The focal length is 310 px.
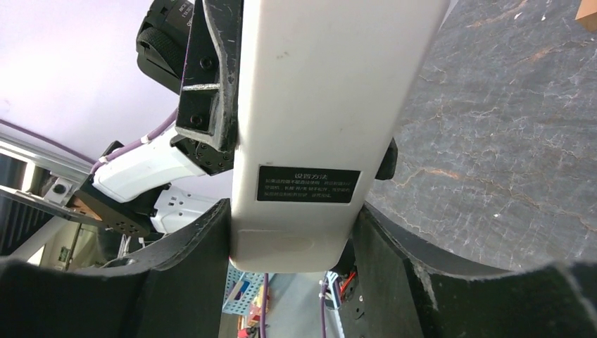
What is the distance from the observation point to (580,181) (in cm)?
26.2

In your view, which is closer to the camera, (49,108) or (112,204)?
(112,204)

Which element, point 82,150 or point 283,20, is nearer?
point 283,20

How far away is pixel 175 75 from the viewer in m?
0.253

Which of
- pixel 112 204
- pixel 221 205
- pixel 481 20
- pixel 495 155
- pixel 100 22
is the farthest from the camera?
pixel 100 22

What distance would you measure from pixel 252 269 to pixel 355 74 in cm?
9.6

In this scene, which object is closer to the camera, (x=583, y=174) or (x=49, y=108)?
(x=583, y=174)

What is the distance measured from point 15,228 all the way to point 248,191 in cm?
503.1

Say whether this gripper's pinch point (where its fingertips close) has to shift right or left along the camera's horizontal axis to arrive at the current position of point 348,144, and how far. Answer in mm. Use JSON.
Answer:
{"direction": "right", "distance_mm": 19}

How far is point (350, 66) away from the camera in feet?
0.280

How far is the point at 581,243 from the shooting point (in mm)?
244

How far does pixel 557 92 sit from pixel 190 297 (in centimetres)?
39.7

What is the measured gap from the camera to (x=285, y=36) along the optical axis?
0.079 m

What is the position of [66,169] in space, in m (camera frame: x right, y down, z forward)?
(-0.540, -0.002, 0.706)

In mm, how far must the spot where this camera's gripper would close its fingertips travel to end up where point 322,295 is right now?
464

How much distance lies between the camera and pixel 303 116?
9.4 centimetres

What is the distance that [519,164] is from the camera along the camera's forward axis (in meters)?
0.320

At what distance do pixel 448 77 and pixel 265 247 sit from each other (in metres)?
0.486

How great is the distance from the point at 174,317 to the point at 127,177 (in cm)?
35.8

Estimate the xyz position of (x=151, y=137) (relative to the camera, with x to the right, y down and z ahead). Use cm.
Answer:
(-16.8, -3.8, 35.2)

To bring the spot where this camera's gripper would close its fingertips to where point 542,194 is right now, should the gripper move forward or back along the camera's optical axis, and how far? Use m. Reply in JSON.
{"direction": "forward", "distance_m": 0.137}

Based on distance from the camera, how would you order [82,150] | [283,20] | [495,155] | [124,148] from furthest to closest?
[82,150], [124,148], [495,155], [283,20]

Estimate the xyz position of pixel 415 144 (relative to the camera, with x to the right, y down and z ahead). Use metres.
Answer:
(0.196, -0.043, 0.505)

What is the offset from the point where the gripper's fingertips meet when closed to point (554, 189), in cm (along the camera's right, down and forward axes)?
(23.9, 0.1, 12.9)

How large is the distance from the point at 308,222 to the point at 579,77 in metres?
0.348

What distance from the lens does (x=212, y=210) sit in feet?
0.408

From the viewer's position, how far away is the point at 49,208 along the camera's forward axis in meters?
0.617
